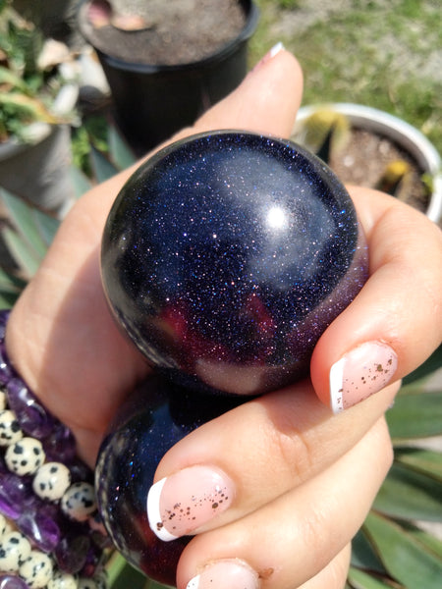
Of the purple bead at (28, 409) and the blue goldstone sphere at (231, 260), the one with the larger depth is the purple bead.
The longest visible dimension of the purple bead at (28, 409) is 14 mm.
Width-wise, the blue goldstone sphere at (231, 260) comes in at 44 mm.
